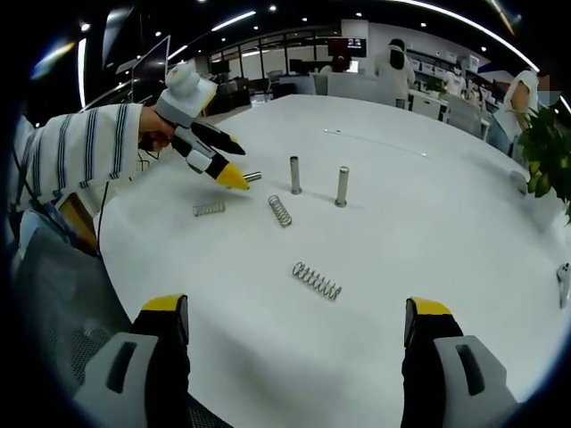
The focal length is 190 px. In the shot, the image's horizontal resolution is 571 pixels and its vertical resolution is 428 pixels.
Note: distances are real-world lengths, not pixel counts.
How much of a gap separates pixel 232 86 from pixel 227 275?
5.445 m

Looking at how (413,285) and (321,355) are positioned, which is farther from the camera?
(413,285)

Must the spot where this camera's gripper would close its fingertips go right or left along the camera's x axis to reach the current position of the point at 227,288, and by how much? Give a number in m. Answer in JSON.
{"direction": "left", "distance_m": 0.074}

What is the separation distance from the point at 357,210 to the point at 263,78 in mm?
5605

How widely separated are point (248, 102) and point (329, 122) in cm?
490.1

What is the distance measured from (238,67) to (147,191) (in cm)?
585.0

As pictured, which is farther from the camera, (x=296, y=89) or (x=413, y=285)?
(x=296, y=89)

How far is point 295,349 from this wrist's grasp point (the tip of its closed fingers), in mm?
55

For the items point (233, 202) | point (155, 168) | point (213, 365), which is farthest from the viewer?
point (155, 168)

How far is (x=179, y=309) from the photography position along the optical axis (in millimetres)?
65

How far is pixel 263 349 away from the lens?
0.452 ft

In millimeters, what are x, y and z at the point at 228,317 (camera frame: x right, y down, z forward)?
(-63, 98, 161)

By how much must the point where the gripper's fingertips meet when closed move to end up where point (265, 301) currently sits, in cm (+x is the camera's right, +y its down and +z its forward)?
(-3.1, 2.1, 4.7)

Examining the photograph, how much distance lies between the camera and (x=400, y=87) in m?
1.655

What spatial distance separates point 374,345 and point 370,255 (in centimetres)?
10.2

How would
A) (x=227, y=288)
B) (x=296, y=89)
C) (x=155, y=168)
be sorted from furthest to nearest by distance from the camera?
1. (x=296, y=89)
2. (x=155, y=168)
3. (x=227, y=288)

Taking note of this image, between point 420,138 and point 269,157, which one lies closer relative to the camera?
point 269,157

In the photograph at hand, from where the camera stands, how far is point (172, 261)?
209 mm

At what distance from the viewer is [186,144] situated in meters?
0.205

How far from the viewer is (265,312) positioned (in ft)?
0.539

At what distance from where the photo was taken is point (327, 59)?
3831mm

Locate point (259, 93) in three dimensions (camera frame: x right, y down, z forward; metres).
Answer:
(-0.931, -3.446, 4.327)

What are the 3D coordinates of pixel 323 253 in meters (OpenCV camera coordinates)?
(0.034, 0.040, 0.208)

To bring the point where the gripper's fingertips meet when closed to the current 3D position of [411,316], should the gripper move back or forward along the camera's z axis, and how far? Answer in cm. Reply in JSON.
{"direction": "back", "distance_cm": 6.1}

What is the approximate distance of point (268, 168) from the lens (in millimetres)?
346

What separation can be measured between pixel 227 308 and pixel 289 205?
161mm

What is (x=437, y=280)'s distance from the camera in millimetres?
164
